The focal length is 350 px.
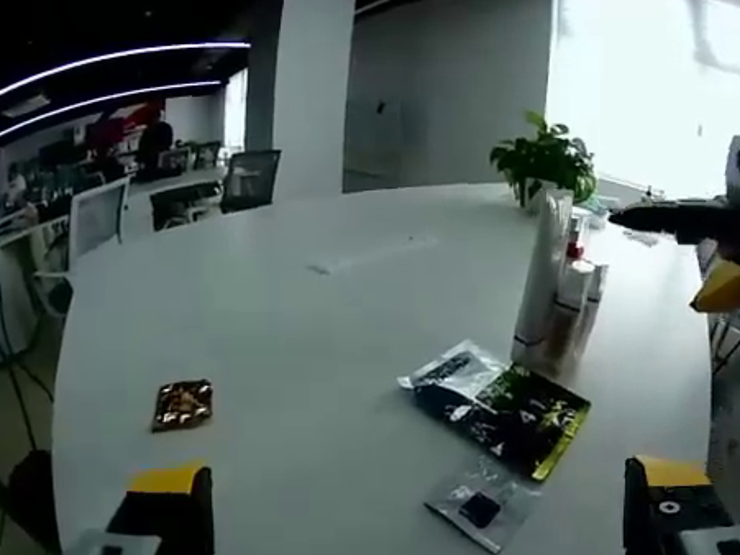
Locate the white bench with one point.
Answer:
(301, 340)

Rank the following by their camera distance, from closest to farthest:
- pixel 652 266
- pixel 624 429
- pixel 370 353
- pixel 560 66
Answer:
pixel 624 429
pixel 370 353
pixel 652 266
pixel 560 66

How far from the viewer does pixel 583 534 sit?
0.151 metres

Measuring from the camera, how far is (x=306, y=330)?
404 millimetres

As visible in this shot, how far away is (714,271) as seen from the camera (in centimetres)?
12.5

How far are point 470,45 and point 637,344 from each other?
310.3 cm

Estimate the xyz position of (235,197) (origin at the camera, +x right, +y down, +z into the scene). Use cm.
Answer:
(-93.0, -55.0, 221.1)

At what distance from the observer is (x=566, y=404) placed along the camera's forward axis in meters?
0.269

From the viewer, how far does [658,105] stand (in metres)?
1.553

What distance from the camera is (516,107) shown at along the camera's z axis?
238.5 cm

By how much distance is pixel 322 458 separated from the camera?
235 mm

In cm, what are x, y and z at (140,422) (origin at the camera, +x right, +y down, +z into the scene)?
(-22.3, 12.7, 25.3)

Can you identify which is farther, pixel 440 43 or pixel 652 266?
pixel 440 43

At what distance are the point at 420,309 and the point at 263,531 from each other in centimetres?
33.4

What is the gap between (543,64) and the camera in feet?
6.874

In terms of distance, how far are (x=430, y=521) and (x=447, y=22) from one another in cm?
361.9

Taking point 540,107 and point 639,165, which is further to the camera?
point 540,107

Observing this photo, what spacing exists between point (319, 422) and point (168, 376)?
0.600 ft
